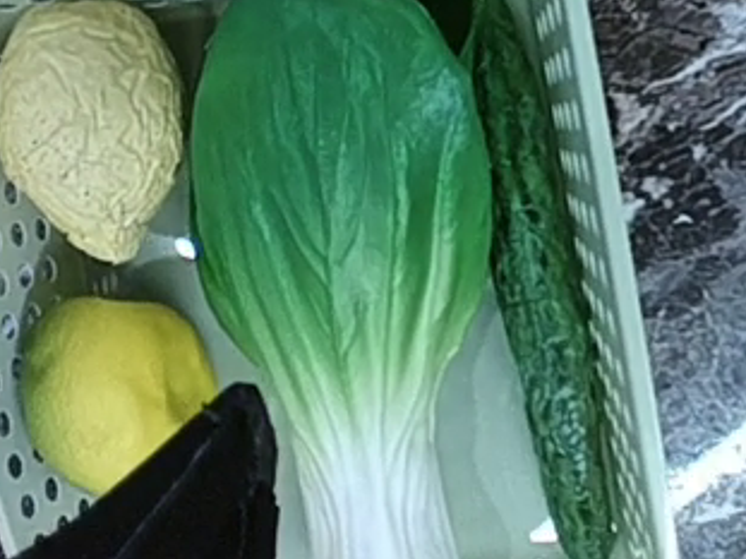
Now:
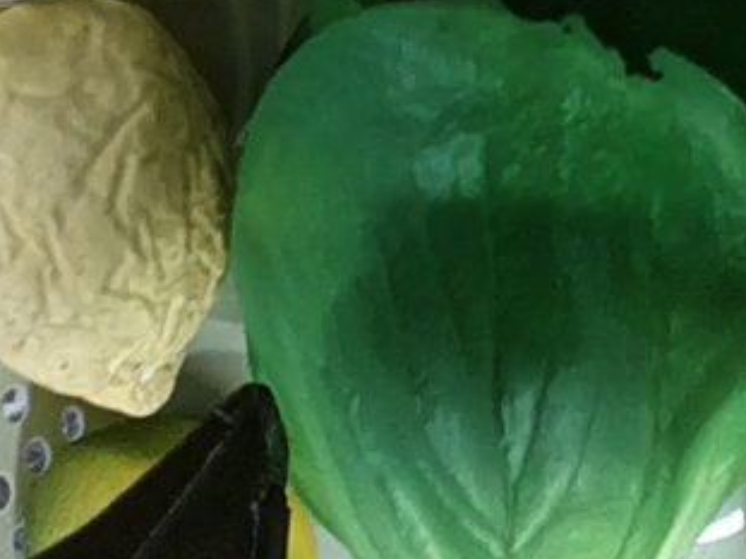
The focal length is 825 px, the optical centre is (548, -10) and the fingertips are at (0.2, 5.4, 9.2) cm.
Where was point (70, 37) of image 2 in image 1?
[115, 13]
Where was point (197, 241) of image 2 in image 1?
[170, 130]
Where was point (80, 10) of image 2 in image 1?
[120, 4]
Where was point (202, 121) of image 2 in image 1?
[177, 73]
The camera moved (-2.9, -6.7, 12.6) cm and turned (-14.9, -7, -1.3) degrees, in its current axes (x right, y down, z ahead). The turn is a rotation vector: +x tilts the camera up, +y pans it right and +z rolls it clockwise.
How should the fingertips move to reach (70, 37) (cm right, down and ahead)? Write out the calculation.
Match in image 1: (115, 13)
Lens distortion: large, but it mostly cancels out here
Corrected for the turn = (115, 13) rotated by (14.9, 7, 1.3) degrees = (229, -209)
Disparity in y = -209 − 37 = -246 px
Pixels from centre = -209 − (-10) = -199 px
Depth = (focal length × move down − pixels from centre × move ahead) / disparity = (825 × (-6.7) − (-199) × 12.6) / (-246) = (-5527.5 − (-2507.4)) / (-246) = -3020.1 / (-246) = 12.3 cm
Right of the camera ≈ -8.1 cm
Down from the camera ≈ 0.8 cm
From the fingertips = (right, down, depth) − fingertips = (-8.1, 0.8, 12.3) − (0.2, 5.4, 9.2) = (-8.3, -4.6, 3.1) cm
Would the fingertips close on that exact spot? no
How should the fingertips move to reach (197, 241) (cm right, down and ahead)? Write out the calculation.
Match in image 1: (170, 130)
Lens distortion: large, but it mostly cancels out here
Corrected for the turn = (170, 130) rotated by (14.9, 7, 1.3) degrees = (288, -95)
Disparity in y = -95 − 241 = -336 px
Pixels from centre = -95 − (-10) = -85 px
Depth = (focal length × move down − pixels from centre × move ahead) / disparity = (825 × (-6.7) − (-85) × 12.6) / (-336) = (-5527.5 − (-1071)) / (-336) = -4456.5 / (-336) = 13.3 cm
Right of the camera ≈ -6.2 cm
Down from the camera ≈ 4.4 cm
From the fingertips = (right, down, depth) − fingertips = (-6.2, 4.4, 13.3) − (0.2, 5.4, 9.2) = (-6.4, -1.0, 4.1) cm
Would the fingertips close on that exact spot? no
